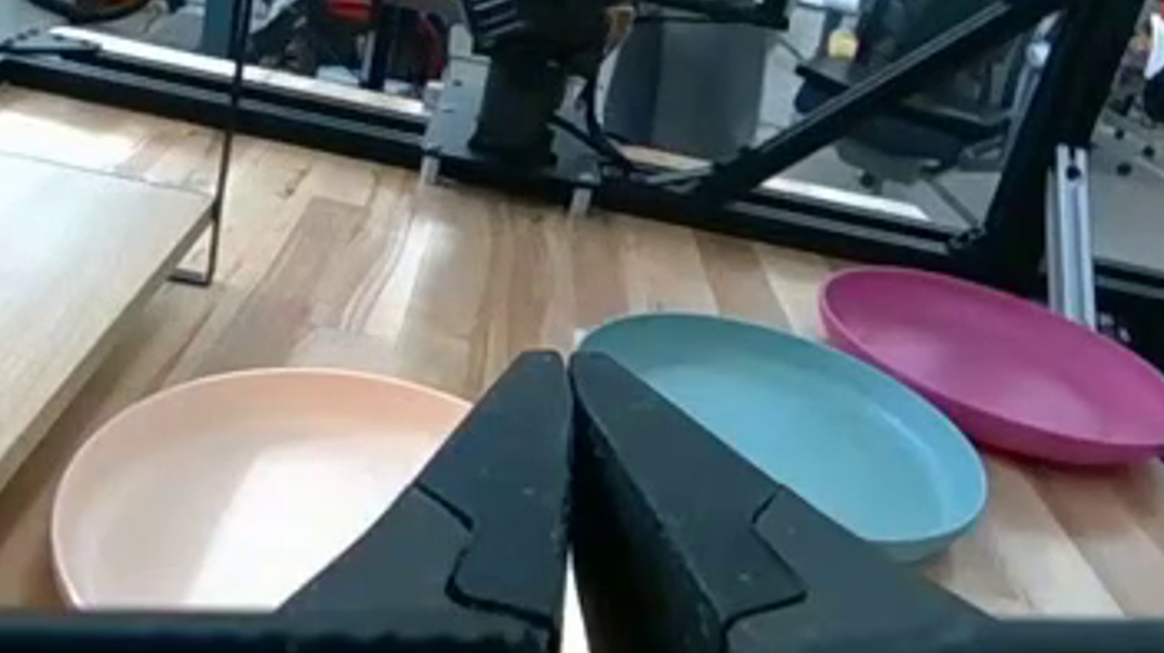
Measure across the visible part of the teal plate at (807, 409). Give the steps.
True size ≈ 17.7 cm
Edge pixels: (668, 316), (972, 523)
Size in pixels = √((972 - 668)² + (523 - 316)²) = 368 px
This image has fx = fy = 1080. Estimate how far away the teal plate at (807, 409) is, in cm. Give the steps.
Depth = focal length · true size / size in pixels = 1080 · 17.7 / 368 = 51.9 cm
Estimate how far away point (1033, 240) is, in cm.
76.7
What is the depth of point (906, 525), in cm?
46.9
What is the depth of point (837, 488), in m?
0.495
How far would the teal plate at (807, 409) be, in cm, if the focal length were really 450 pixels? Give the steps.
Depth = focal length · true size / size in pixels = 450 · 17.7 / 368 = 21.6 cm
